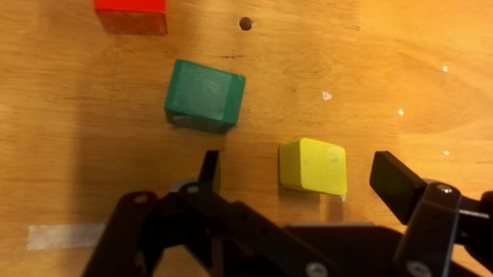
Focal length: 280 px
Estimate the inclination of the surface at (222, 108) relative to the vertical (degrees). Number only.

86

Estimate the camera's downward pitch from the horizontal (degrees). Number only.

76

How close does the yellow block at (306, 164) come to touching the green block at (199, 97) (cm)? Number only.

4

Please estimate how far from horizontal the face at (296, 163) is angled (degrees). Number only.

82

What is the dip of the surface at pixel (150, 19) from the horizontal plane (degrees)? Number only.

90

